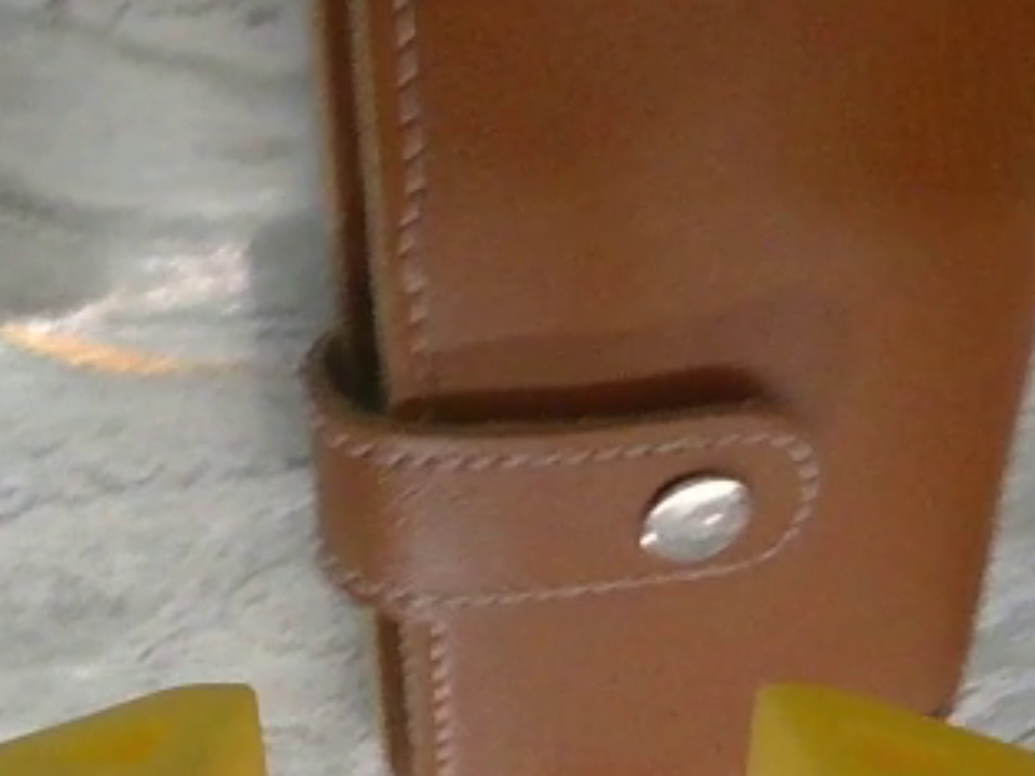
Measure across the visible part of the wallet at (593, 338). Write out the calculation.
Actual span: about 7.1 cm
Endpoints: (326, 336), (1033, 342)
Span in pixels = sqrt((1033 - 326)^2 + (342 - 336)^2) = 707 px
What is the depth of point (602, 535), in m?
0.12
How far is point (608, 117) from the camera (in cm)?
10.2
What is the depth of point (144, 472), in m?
0.13
